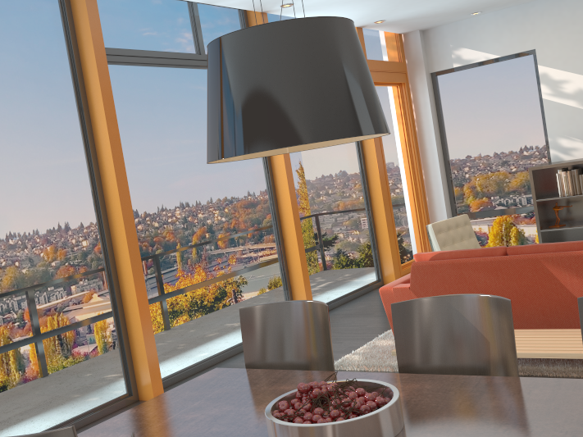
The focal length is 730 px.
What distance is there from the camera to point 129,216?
5.47m

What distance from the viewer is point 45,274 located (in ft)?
16.5

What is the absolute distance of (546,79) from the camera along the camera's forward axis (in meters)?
8.99

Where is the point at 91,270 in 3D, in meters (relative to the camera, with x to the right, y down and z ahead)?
(-1.48, 0.38, 5.36)

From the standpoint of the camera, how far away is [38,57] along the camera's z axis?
16.9 feet

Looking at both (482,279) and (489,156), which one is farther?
(489,156)

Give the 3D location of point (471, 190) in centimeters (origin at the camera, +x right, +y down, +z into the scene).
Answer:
(241, -37, 980)

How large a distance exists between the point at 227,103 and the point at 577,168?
24.5 ft

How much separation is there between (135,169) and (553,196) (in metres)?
5.25

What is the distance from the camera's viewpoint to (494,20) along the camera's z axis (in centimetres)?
923

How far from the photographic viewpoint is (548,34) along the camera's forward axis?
8.90 m

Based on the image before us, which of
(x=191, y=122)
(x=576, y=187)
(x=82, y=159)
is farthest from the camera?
(x=576, y=187)

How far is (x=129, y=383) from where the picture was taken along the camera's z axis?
218 inches

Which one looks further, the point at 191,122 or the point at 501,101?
the point at 501,101

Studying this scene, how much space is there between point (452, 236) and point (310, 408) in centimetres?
526

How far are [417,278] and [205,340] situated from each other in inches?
85.9

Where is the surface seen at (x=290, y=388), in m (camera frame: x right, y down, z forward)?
(0.00, 0.66, 2.82)

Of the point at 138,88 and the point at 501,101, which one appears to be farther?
the point at 501,101

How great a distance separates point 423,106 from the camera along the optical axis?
9.78 metres

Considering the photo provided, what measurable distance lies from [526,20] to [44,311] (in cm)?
685

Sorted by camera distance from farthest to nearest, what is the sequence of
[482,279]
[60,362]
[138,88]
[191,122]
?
[191,122], [138,88], [60,362], [482,279]

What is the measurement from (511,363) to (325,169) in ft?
18.7

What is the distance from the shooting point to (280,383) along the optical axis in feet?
9.55
